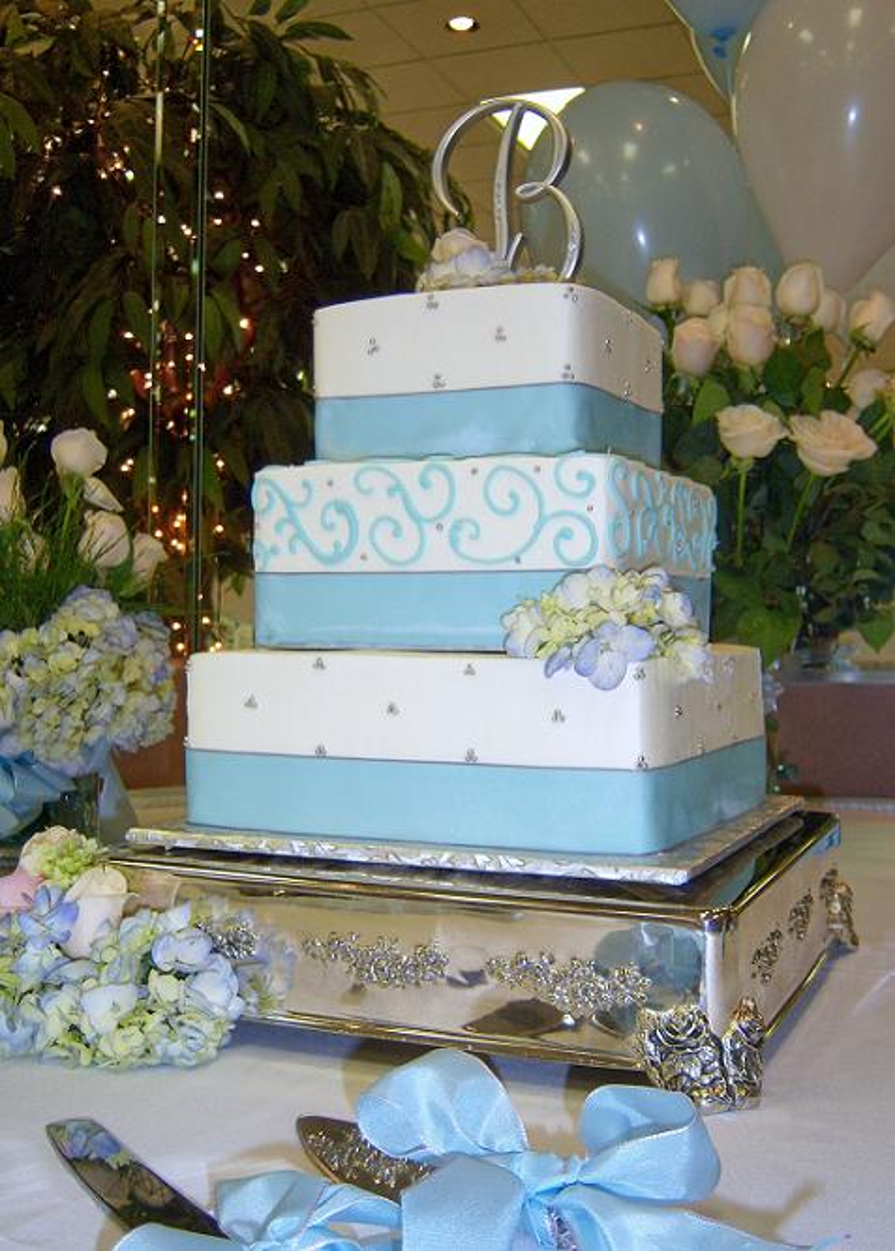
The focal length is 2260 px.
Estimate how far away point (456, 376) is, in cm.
141.5
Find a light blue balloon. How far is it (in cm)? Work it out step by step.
Position in the image: (648, 192)
Endpoints: (537, 141), (779, 256)
Size in pixels = √((779 - 537)² + (256 - 141)²) = 268 px
Actual size ≈ 29.2 cm
Depth = focal length · actual size / size in pixels = 2260 · 29.2 / 268 = 246.2 cm
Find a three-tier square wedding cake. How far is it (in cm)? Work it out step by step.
Position in the image: (436, 580)
Endpoints: (447, 844), (509, 287)
Size in pixels = √((509 - 447)² + (844 - 287)²) = 560 px
Actual size ≈ 34.6 cm
Depth = focal length · actual size / size in pixels = 2260 · 34.6 / 560 = 139.6 cm
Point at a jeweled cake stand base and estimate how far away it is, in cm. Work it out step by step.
Position in the image: (552, 946)
Endpoints: (113, 861), (856, 940)
Size in pixels = √((856 - 113)² + (940 - 861)²) = 747 px
Actual size ≈ 41.9 cm
Depth = focal length · actual size / size in pixels = 2260 · 41.9 / 747 = 126.8 cm
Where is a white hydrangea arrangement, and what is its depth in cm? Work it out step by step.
Position in the image: (608, 625)
Endpoints: (503, 625), (702, 631)
Size in pixels = √((702 - 503)² + (631 - 625)²) = 199 px
Actual size ≈ 11.4 cm
Depth = focal length · actual size / size in pixels = 2260 · 11.4 / 199 = 129.5 cm
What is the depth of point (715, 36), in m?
2.56
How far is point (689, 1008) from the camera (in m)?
1.22
